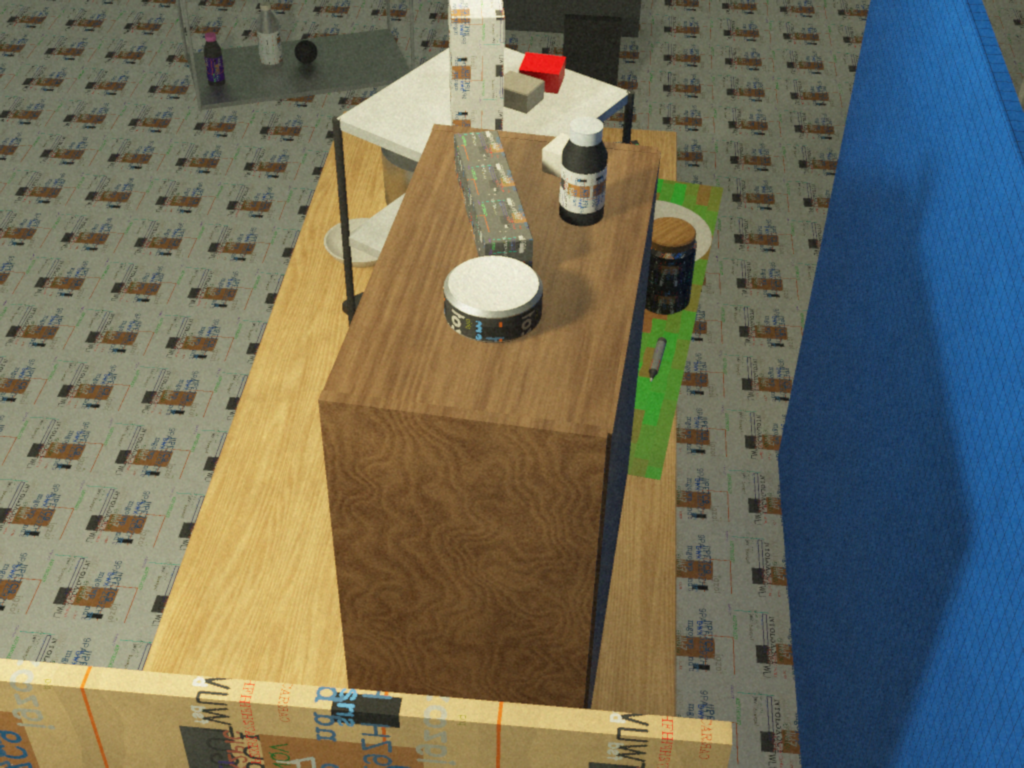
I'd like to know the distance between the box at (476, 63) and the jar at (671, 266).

roughly 0.49 m

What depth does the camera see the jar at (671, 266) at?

roughly 1.87 m

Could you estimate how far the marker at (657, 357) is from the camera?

roughly 1.84 m

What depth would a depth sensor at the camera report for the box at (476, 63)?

roughly 1.50 m

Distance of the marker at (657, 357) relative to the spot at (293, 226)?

roughly 1.74 m

